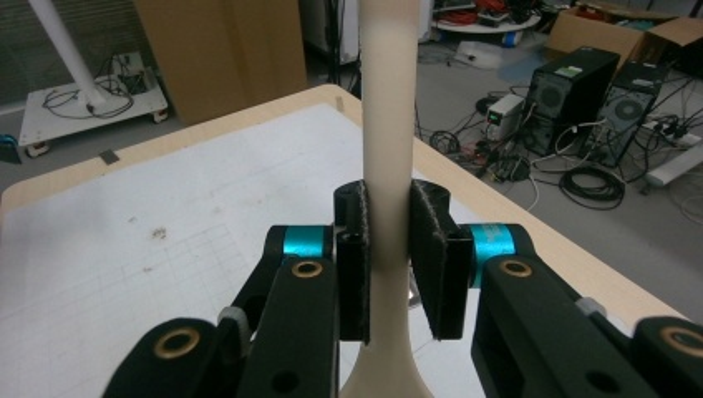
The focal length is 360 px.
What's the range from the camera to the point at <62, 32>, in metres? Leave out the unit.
1.737

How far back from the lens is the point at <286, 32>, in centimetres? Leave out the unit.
188.3

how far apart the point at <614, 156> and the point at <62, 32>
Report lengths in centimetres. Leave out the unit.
259.6

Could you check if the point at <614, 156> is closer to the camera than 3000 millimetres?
yes

